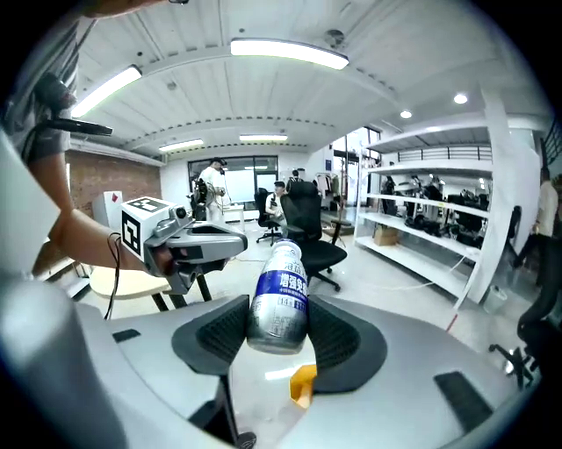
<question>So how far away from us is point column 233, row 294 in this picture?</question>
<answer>1.39 meters from the camera.</answer>
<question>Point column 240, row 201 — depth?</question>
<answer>Approximately 5.20 meters.</answer>
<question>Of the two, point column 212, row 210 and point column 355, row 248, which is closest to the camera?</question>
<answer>Point column 212, row 210 is closest.</answer>
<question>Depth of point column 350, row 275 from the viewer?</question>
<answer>Approximately 1.59 meters.</answer>
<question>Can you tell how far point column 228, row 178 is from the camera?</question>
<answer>Estimated at 4.85 meters.</answer>
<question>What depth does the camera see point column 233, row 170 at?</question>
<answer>It's roughly 4.80 meters from the lens.</answer>
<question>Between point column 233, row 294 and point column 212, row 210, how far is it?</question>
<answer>Around 1.36 meters.</answer>
